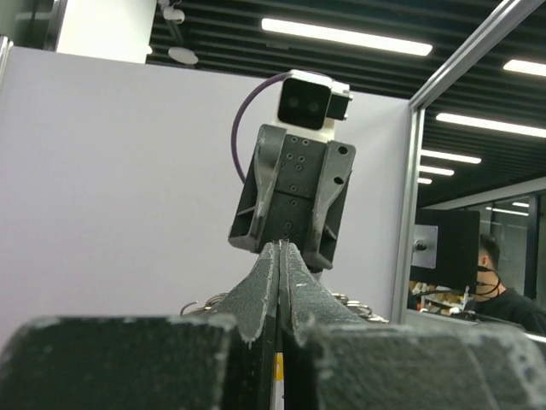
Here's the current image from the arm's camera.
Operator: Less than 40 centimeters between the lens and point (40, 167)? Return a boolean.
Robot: false
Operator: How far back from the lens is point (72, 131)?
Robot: That's 88.8 centimeters.
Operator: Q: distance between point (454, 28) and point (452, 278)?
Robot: I'd say 221.8 centimeters.
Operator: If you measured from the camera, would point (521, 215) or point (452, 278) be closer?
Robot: It looks like point (452, 278) is nearer.
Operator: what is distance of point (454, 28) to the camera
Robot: Roughly 247.6 centimeters from the viewpoint.
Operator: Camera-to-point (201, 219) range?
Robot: 86.6 centimeters.
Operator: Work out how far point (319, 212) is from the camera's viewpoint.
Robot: The camera is 25.2 centimeters from point (319, 212).
